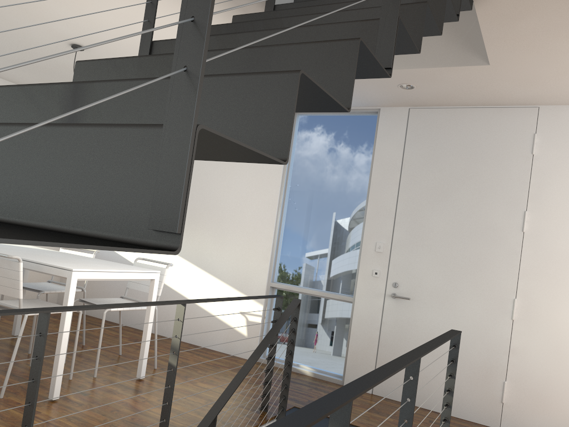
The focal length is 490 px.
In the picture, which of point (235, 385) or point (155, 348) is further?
point (155, 348)

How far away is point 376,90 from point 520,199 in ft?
4.09

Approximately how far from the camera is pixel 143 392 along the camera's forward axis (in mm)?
3030

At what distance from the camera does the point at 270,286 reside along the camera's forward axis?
166 inches

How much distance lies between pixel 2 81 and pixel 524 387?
5.08 meters

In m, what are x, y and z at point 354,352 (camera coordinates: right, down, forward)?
(0.54, 0.97, 3.80)

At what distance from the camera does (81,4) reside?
9.08ft

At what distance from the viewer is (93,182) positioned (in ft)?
2.32

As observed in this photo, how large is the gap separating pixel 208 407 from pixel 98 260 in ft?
4.34

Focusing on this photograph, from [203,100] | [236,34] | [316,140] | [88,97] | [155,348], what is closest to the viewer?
[203,100]

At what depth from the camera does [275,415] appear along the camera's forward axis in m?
2.96

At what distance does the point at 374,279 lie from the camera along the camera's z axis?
12.4 ft

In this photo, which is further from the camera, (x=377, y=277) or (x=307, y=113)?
(x=307, y=113)

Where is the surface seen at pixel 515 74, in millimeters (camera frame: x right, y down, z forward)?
(1362, -892, 2900)

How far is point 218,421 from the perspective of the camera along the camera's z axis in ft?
8.99

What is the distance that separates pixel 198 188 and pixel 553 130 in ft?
9.69

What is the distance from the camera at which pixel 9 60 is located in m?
4.02

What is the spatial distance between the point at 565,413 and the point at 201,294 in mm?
2958

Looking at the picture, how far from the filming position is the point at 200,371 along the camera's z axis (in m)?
3.66

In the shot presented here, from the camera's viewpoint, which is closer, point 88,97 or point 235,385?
point 88,97

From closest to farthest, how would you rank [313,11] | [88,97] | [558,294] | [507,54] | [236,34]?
[88,97]
[236,34]
[313,11]
[507,54]
[558,294]

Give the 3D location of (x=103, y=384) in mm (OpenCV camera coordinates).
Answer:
(-1132, 989, 3083)

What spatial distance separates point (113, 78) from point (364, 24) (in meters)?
0.73
